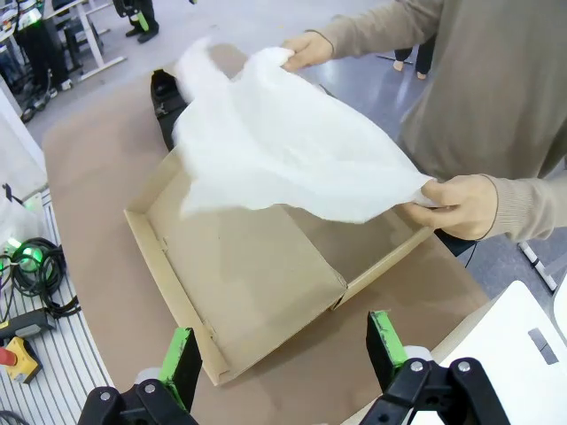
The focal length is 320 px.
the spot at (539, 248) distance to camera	1068 mm.
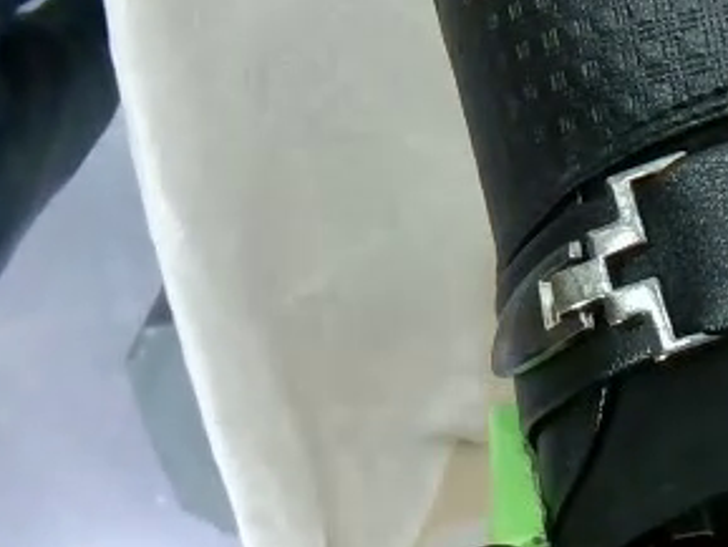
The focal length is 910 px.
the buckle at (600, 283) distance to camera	98 mm.
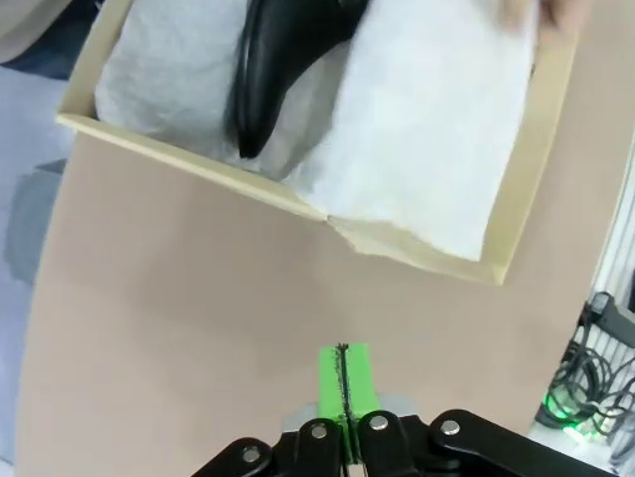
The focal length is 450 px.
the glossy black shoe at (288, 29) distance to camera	332 mm.
